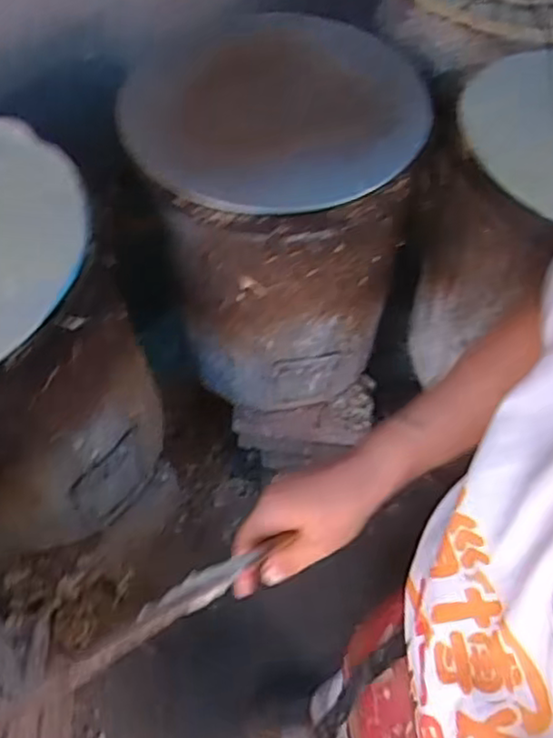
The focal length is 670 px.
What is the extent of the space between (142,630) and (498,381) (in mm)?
288

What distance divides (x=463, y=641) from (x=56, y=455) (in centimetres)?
61.5

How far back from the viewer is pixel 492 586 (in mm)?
328

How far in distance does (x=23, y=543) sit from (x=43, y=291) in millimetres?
497

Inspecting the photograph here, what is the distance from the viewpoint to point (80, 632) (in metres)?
1.321

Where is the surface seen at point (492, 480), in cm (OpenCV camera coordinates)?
(11.1, 5.7, 34.2)

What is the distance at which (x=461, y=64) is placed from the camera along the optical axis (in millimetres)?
974

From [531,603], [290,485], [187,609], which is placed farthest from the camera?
[290,485]

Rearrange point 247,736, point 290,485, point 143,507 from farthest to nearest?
point 247,736, point 143,507, point 290,485

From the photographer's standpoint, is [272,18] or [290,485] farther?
[272,18]

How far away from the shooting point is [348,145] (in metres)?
0.777

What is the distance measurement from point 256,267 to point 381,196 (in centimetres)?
17.2

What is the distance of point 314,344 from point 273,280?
0.180 meters

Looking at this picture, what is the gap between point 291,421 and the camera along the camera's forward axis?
3.778 feet

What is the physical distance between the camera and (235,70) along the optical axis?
2.695 ft

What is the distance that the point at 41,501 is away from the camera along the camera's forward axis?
35.06 inches

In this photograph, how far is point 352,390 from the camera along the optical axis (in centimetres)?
117.3

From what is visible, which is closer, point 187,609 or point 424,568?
point 424,568

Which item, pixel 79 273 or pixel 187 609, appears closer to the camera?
pixel 187 609

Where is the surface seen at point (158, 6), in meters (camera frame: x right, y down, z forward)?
(-0.201, -0.616, 1.105)

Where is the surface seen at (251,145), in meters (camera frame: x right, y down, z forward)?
(-0.028, -0.258, 0.757)

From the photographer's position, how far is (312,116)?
0.796m

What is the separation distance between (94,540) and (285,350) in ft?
1.382
